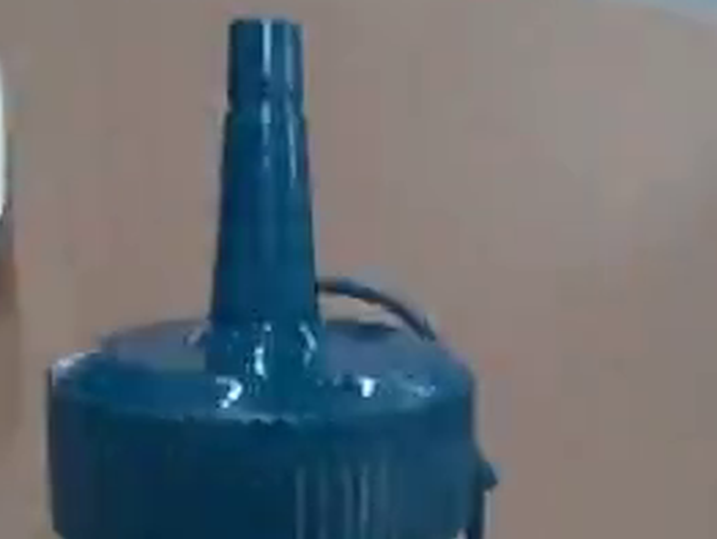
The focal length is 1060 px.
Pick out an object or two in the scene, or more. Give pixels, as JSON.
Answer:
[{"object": "nozzle", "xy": [261, 162]}]

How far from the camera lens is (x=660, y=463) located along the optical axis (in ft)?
1.818

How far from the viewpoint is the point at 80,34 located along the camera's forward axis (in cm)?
57.1

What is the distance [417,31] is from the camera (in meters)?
0.680

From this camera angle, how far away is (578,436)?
0.544 metres

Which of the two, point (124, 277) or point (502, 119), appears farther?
point (502, 119)

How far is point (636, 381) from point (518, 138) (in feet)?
0.562

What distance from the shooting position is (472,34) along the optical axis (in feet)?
2.293

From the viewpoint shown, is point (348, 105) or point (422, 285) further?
point (348, 105)

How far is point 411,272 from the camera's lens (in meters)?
0.564

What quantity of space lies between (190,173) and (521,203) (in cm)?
19.9

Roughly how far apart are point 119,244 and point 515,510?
8.99 inches

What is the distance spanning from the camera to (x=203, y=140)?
0.562 meters

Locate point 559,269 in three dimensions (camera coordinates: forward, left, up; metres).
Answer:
(0.608, -0.114, -0.001)

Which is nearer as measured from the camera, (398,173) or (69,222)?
(69,222)

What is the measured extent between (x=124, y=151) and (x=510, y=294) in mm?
218

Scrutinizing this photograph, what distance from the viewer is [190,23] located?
23.91 inches

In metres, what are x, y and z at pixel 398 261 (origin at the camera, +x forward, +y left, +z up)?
(0.566, -0.021, 0.004)
